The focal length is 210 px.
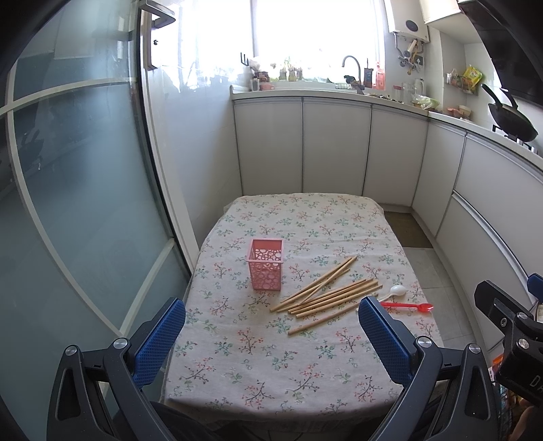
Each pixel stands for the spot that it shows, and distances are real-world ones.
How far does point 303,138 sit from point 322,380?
117.3 cm

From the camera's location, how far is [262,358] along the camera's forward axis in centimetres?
35.5

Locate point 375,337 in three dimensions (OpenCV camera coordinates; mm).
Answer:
(50, 48, 85)

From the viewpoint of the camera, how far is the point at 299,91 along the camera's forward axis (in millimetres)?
940

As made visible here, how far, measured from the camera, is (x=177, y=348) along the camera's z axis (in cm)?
36.0

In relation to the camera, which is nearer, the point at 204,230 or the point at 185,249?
the point at 185,249

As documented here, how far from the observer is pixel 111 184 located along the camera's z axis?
10.04 inches

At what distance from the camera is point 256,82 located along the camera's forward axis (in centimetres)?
120.4

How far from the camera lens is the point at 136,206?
1.080 feet

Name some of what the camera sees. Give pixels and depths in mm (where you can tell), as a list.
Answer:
- pink perforated holder (265, 265): 436 mm
- red spoon (407, 306): 405 mm
- frosted glass door (68, 204)
- white spoon (395, 292): 442 mm
- floral tablecloth (272, 366): 340 mm

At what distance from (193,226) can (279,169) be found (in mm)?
708

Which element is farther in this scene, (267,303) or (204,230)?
(204,230)

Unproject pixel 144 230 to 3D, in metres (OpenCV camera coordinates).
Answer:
(-0.253, -0.015, 0.359)

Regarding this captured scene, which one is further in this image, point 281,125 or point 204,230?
point 281,125

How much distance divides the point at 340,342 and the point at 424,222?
1180mm

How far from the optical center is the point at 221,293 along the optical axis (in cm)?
48.0

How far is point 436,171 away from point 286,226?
1.003m

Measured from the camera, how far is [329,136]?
3.570ft
